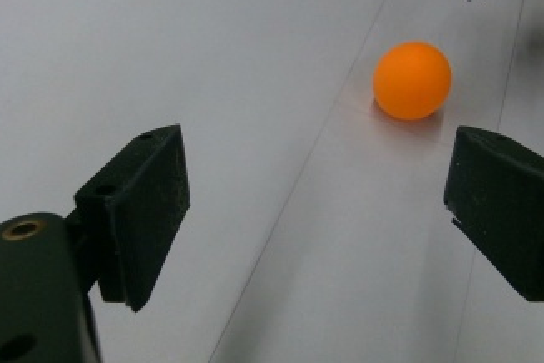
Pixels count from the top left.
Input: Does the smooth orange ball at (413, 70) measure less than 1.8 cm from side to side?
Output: No.
